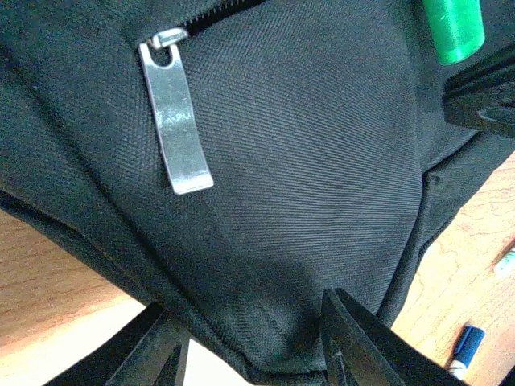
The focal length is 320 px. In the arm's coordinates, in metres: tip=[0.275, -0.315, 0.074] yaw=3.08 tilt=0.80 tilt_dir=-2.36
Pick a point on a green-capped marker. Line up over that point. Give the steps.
Green-capped marker: at (455, 19)
Spot straight below the gripper: (256, 308)
Error right in the image ≈ 0.074 m
Error up in the image ≈ 0.108 m
Image right, in the arm's axes = (cos(yaw), sin(yaw)) = (cos(3.08), sin(3.08)) = (-0.998, 0.062)
Image up, in the arm's axes = (-sin(yaw), cos(yaw)) = (-0.062, -0.998)
Move = error right × image right + error up × image up = 0.074 × (-0.998, 0.062) + 0.108 × (-0.062, -0.998) = (-0.081, -0.103) m
New position = tip + move = (0.275, -0.315) + (-0.081, -0.103) = (0.194, -0.418) m
Distance to move = √((-0.081)² + (-0.103)²) = 0.131 m
Already lined up (within 0.02 m)? 0.131 ≥ 0.02, so no
